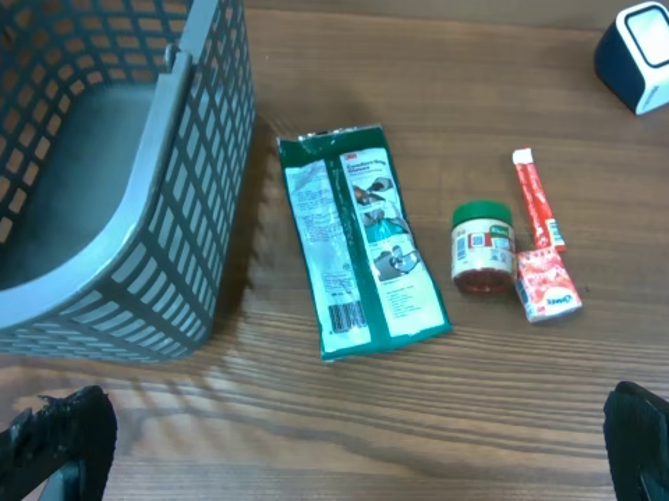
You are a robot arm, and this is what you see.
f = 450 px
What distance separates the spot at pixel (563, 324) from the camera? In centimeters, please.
Roughly 47.4cm.

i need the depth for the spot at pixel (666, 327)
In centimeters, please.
Roughly 46.7cm.

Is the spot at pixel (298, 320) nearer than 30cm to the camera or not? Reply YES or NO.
NO.

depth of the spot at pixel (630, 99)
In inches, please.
Roughly 23.3in.

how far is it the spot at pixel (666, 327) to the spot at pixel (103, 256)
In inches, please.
Roughly 21.3in.

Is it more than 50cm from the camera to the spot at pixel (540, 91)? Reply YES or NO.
YES.

